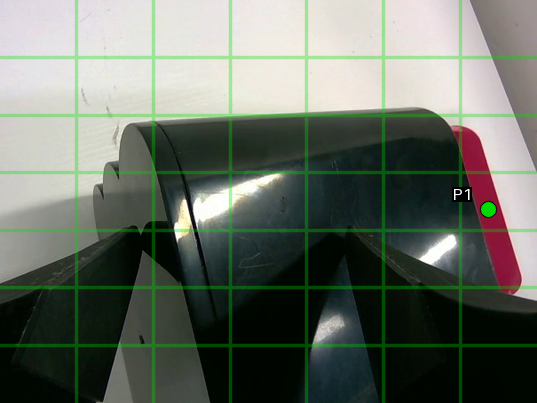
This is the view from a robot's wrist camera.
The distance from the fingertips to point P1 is 28.5 cm.
